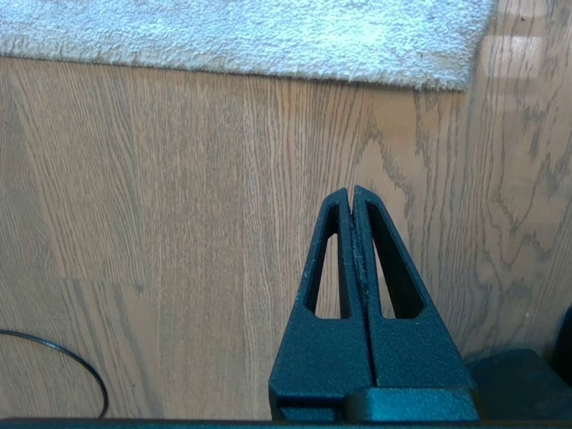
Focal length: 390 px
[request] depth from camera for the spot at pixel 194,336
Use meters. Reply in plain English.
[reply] Along the camera's viewing axis, the spot at pixel 194,336 is 0.561 m out.
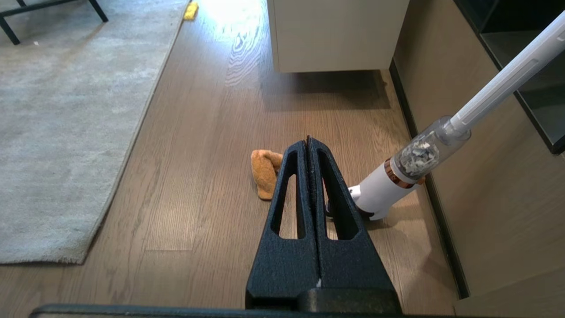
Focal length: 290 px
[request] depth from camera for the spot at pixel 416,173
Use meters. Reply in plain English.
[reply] Along the camera's viewing axis, the spot at pixel 416,173 is 0.549 m out.
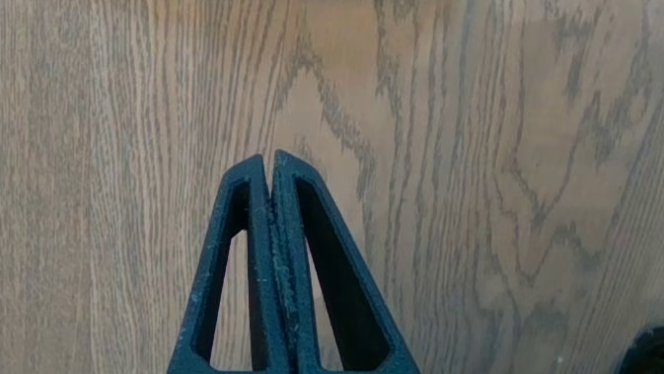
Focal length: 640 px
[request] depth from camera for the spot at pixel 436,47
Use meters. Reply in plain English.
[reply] Along the camera's viewing axis, the spot at pixel 436,47 is 0.438 m out.
